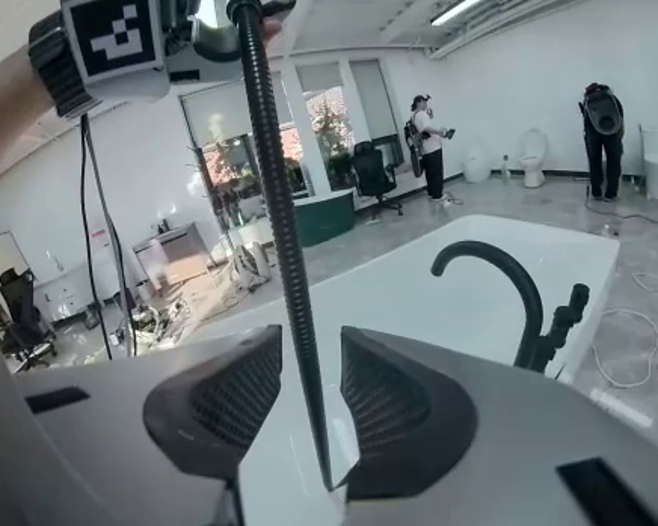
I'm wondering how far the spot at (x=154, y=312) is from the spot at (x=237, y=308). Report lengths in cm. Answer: roughly 97.7cm
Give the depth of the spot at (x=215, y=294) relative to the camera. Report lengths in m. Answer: roughly 2.429m
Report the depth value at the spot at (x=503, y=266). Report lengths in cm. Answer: roughly 27.9cm
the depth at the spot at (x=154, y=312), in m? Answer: roughly 2.059m
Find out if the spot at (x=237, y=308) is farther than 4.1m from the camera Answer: no
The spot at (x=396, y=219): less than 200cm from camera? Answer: no
